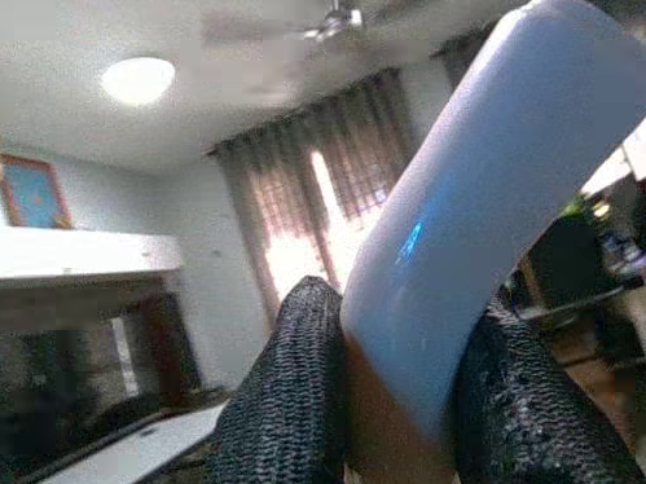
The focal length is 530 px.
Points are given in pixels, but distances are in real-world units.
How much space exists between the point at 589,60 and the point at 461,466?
2.32 inches

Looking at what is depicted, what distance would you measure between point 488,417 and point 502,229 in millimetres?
27

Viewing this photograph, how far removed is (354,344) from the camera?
0.080 meters

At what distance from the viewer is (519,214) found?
0.076 m

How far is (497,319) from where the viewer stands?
0.078 metres

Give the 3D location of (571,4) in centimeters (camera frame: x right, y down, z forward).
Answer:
(3.6, -3.4, 7.5)

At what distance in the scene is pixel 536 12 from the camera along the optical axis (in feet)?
0.246

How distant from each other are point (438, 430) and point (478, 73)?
0.054 meters

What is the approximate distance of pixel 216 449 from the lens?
6.2 centimetres

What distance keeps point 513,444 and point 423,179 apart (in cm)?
3.9

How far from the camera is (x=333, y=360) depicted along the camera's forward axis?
74 mm

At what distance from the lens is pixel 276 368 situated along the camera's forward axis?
0.069 metres

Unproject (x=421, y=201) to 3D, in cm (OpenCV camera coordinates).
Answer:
(1.4, -0.6, 7.7)

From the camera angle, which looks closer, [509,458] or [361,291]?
[509,458]

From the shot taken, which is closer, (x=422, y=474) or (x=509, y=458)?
(x=509, y=458)

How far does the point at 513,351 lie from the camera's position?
72 millimetres

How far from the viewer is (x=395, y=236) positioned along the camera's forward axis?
7.8 centimetres

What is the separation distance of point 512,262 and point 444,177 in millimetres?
16

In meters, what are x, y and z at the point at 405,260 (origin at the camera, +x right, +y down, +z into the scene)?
(0.012, 0.003, 0.076)

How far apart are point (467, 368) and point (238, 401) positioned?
0.033m
